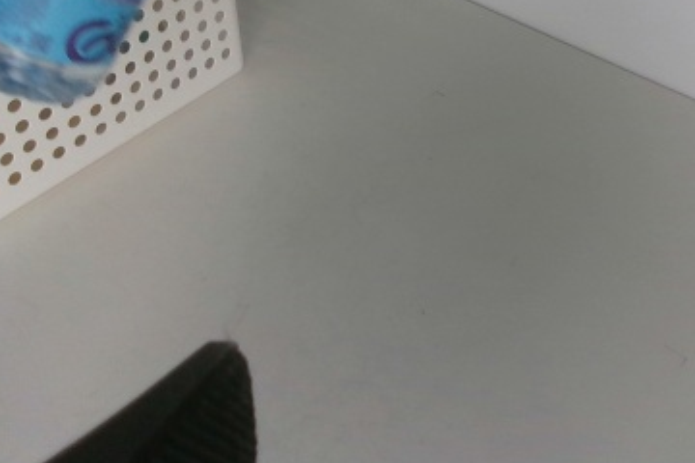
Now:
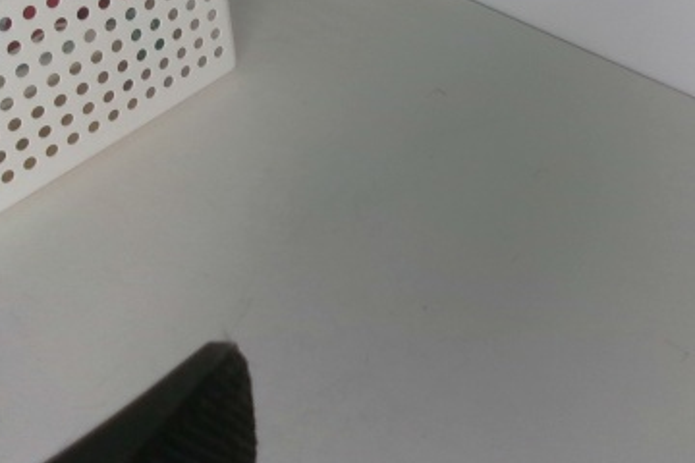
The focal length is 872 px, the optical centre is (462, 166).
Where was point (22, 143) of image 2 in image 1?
[29, 145]
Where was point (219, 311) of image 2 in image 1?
[217, 315]
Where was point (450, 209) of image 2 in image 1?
[455, 212]
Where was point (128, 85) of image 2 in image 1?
[135, 87]
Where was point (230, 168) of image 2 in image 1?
[236, 170]
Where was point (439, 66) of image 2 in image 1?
[443, 69]
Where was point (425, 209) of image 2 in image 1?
[430, 212]
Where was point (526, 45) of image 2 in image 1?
[530, 48]
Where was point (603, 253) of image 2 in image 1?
[607, 257]
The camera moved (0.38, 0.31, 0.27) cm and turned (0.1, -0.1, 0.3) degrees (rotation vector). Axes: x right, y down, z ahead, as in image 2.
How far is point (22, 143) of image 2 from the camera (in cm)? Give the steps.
Match in image 1: (29, 145)
Lens distortion: small
Without the rotation = (29, 145) rotated by (-0.1, 0.1, -0.3) degrees = (31, 149)
Parallax in x = 31 - 22 = 9 px, too small to triangulate
Estimated depth ≈ 54.3 cm
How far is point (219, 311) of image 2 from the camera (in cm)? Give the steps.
Match in image 1: (217, 315)
Lens distortion: small
Without the rotation = (217, 315) rotated by (-0.1, 0.1, -0.3) degrees = (219, 318)
Parallax in y = 318 - 311 = 7 px, too small to triangulate
Estimated depth ≈ 51.4 cm
